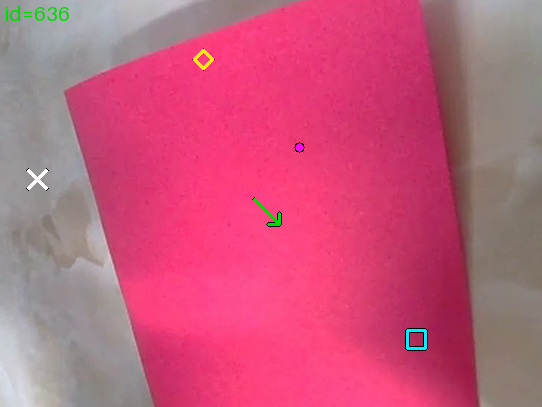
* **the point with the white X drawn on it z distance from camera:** 0.216 m.
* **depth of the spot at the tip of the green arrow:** 0.116 m.
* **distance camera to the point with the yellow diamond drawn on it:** 0.122 m.
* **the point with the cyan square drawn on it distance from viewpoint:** 0.100 m.
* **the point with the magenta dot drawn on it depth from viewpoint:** 0.109 m.
